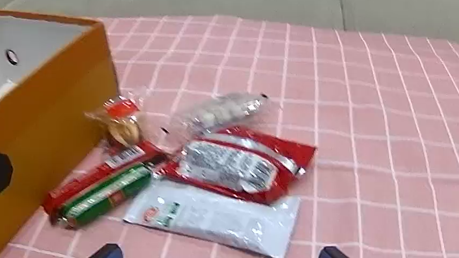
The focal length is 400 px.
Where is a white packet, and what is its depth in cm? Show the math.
Pixel: (169, 206)
Endpoints: (142, 191), (292, 230)
Size in pixels = sqrt((292 - 142)^2 + (230 - 191)^2) = 155 px
Actual size ≈ 13.5 cm
Depth = focal length * actual size / size in pixels = 400 * 13.5 / 155 = 34.8 cm
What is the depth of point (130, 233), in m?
0.33
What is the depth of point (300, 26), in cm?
61.4
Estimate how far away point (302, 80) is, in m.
0.47
